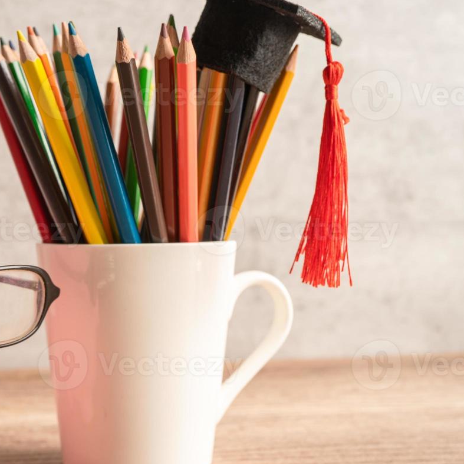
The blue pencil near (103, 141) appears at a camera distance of 19.8 in.
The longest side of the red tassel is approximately 4.7 in.
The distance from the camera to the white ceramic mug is 20.4 in.
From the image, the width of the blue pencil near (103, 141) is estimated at 0.3 in.
